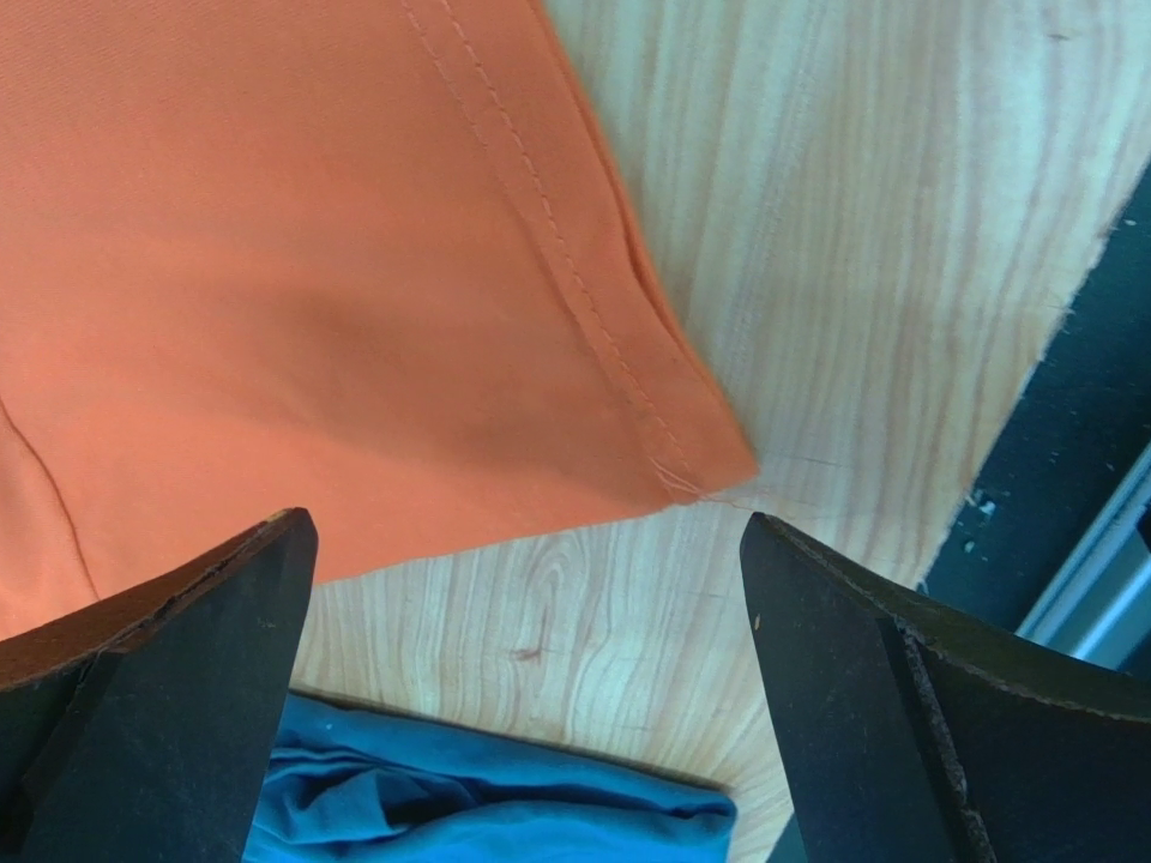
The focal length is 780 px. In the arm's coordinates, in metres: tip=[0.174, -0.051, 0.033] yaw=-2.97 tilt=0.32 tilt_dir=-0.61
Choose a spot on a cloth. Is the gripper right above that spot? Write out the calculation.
Cloth: at (391, 789)
Spot straight below the gripper: (559, 449)
Offset right in the picture ≈ -0.047 m
Offset up in the picture ≈ -0.130 m
Picture right, in the arm's axes = (cos(yaw), sin(yaw)) = (cos(-2.97), sin(-2.97)) = (-0.985, -0.171)
Picture up, in the arm's axes = (-sin(yaw), cos(yaw)) = (0.171, -0.985)
Move = offset right · picture right + offset up · picture up = -0.047 · (-0.985, -0.171) + (-0.130) · (0.171, -0.985) = (0.024, 0.136) m
Target = tip + move = (0.174, -0.051) + (0.024, 0.136) = (0.198, 0.085) m
Length of the move = √(0.024² + 0.136²) = 0.138 m
Lined up (within 0.02 m)? 0.138 ≥ 0.02, so no
